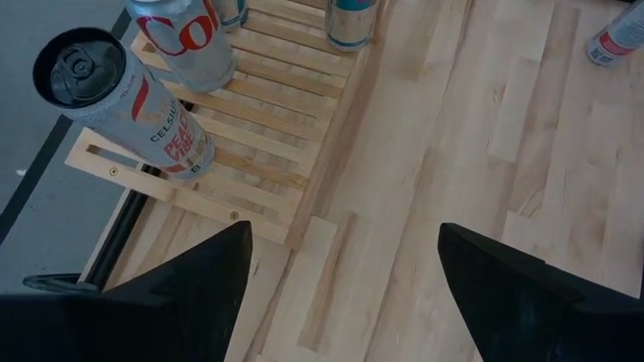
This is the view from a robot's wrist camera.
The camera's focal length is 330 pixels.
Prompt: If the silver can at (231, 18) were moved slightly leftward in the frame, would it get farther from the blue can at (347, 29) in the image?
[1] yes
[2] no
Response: 1

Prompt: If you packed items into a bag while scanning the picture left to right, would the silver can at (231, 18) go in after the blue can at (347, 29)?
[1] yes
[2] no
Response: 2

